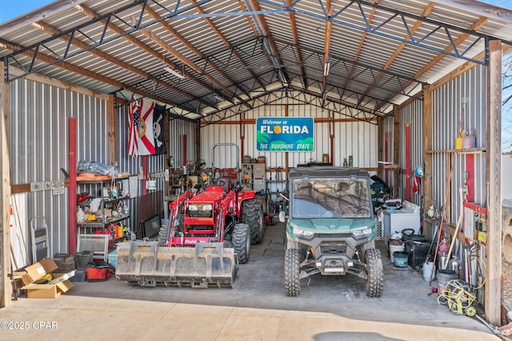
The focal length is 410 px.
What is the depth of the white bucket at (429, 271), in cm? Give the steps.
Endpoints: (428, 261), (429, 282)
Physical span ≈ 35.5 cm
Span in the image = √((429 - 428)² + (282 - 261)²) = 21 px
Distance = focal length · physical span / span in the image = 410 · 35.5 / 21 = 693.1 cm
